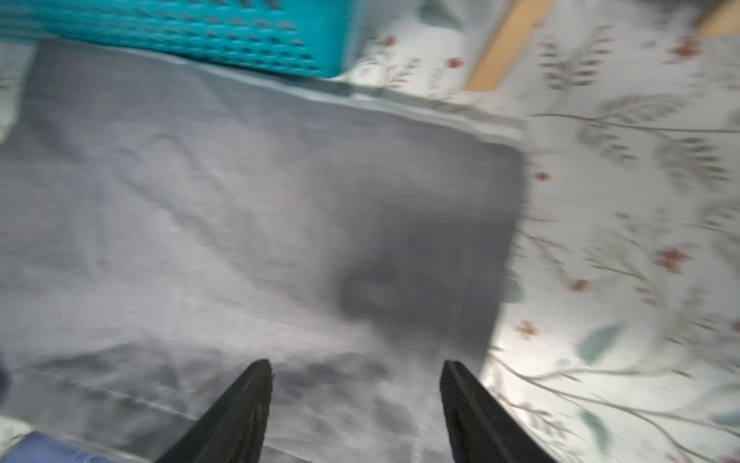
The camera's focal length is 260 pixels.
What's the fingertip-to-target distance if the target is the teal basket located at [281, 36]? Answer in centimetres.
roughly 14.4 centimetres
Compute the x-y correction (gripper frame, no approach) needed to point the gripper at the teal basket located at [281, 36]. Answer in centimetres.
The gripper should go 3.9 centimetres left and 10.9 centimetres up.
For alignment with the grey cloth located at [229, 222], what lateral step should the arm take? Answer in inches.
It's 3.1 inches left.
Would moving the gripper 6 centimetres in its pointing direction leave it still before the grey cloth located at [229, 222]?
Yes
